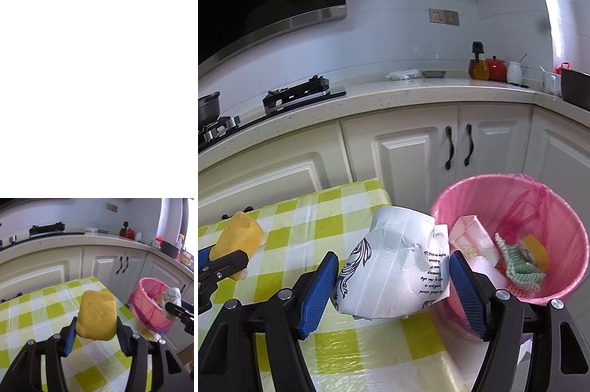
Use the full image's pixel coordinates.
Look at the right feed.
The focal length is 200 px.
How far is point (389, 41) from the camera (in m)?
0.726
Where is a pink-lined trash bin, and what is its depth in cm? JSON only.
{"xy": [564, 218], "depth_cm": 23.1}
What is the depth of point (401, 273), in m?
0.099
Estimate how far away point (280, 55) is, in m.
0.625
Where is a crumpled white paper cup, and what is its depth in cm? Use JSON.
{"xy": [393, 267], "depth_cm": 9.9}
